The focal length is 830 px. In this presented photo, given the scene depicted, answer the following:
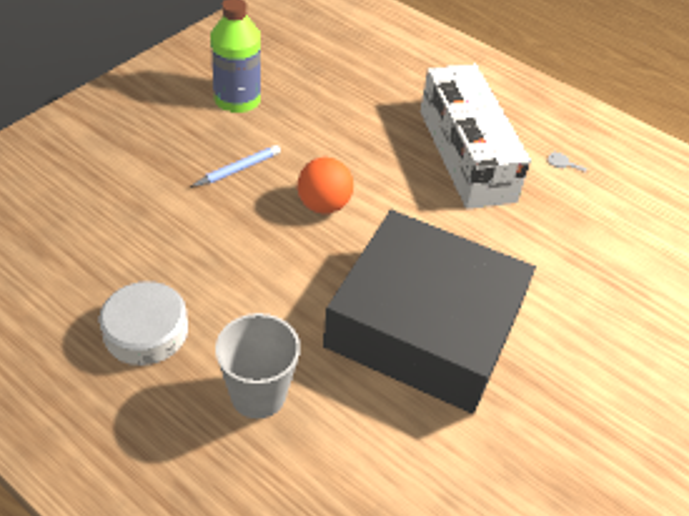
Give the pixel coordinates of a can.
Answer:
[144,324]

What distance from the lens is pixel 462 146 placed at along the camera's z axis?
98.8 cm

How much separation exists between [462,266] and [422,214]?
15.7cm

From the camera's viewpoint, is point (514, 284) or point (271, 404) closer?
point (271, 404)

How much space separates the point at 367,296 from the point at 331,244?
14.9 cm

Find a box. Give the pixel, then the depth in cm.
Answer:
(427, 309), 81.5 cm

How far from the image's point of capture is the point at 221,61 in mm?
1037

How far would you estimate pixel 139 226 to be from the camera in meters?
0.951

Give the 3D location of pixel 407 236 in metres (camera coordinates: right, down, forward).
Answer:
(0.067, -0.023, 0.877)

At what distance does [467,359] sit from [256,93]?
0.498 meters

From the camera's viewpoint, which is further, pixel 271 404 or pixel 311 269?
pixel 311 269

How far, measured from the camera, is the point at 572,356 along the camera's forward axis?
2.865 ft

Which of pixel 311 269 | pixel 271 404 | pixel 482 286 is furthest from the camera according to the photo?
pixel 311 269

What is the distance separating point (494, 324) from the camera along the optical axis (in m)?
0.809

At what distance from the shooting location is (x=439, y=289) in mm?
833

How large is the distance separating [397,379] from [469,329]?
3.67 inches

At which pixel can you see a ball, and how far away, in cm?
[324, 184], 93.5 cm

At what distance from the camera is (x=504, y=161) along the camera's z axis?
960 mm

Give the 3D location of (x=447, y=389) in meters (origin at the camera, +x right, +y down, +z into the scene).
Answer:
(0.101, 0.128, 0.809)

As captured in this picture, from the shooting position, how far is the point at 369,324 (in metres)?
0.798
